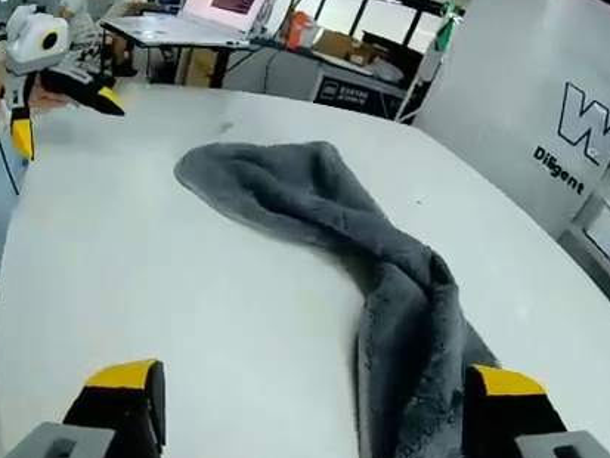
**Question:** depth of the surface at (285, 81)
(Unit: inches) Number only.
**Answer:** 77.9

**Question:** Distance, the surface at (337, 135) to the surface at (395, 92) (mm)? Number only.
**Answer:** 2124

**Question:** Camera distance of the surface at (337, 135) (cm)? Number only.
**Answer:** 68.6

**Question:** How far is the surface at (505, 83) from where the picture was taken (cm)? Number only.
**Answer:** 192.4

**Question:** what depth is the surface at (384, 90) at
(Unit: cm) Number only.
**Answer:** 239.5

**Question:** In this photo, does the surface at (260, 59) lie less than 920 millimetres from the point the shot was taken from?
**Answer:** Nope

